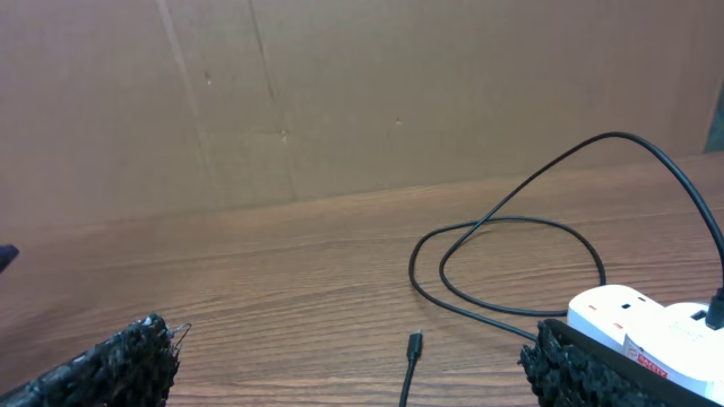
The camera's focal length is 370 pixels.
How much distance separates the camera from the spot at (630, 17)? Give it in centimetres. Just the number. 51.0
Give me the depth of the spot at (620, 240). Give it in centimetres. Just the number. 40.9
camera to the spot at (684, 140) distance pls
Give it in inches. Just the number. 22.6
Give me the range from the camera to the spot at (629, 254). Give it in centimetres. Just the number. 38.5
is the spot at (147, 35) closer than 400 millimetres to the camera Nope
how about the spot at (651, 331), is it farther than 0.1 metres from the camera Yep
